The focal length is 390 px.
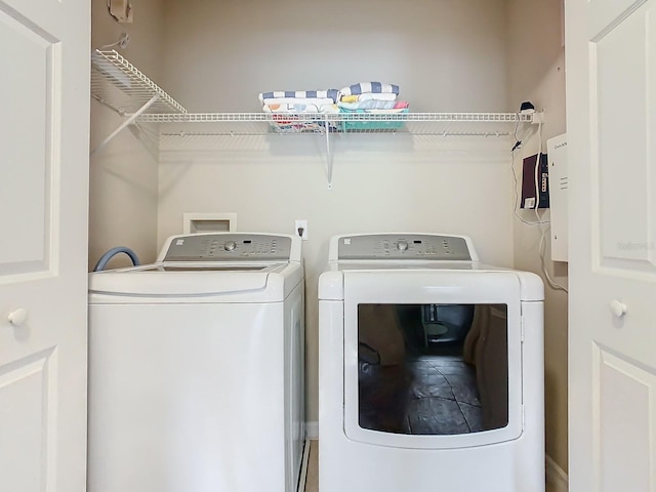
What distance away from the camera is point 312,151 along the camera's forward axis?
2062mm

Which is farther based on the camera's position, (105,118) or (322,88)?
(322,88)

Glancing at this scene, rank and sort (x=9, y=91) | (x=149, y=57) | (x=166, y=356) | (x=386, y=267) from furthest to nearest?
1. (x=149, y=57)
2. (x=386, y=267)
3. (x=166, y=356)
4. (x=9, y=91)

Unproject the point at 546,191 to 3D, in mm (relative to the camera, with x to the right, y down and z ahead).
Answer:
(928, -233, 1670)

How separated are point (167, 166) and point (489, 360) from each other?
5.81 ft

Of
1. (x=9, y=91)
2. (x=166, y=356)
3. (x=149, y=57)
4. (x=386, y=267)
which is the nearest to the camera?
(x=9, y=91)

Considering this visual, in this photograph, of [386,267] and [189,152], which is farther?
[189,152]

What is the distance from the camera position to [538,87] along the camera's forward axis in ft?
5.80

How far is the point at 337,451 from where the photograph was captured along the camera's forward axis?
1.21m

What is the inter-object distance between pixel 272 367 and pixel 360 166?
4.13 feet

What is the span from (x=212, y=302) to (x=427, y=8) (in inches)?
75.2

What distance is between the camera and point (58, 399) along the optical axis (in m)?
0.97

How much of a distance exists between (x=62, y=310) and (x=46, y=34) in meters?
0.65

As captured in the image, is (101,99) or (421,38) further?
(421,38)

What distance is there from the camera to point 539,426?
121cm

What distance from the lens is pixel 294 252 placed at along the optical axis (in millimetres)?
1782

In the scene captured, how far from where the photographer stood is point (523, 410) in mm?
1205

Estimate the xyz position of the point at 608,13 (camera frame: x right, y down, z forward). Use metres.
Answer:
(0.62, -0.51, 0.87)

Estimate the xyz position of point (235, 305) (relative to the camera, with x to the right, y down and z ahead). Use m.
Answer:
(-0.26, 0.17, 1.12)

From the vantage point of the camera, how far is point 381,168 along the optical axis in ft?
6.79

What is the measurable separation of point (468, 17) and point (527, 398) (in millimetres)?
1887

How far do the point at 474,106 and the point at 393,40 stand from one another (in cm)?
55

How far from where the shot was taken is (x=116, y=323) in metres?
1.12
